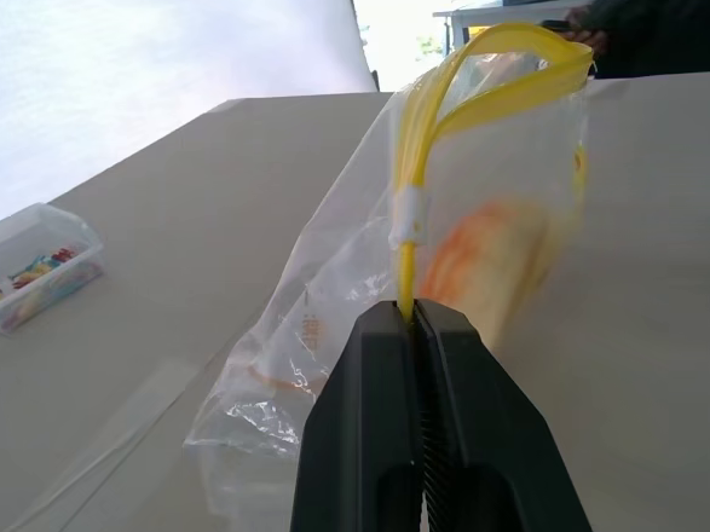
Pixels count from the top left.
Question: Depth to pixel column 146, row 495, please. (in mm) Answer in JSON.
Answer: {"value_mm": 221}

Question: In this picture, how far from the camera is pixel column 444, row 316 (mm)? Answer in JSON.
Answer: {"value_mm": 85}

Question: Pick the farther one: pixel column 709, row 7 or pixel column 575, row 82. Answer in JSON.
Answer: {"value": "pixel column 709, row 7"}

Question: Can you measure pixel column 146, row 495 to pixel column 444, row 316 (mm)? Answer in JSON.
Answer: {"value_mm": 203}

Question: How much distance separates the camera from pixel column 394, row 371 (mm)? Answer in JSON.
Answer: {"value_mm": 69}

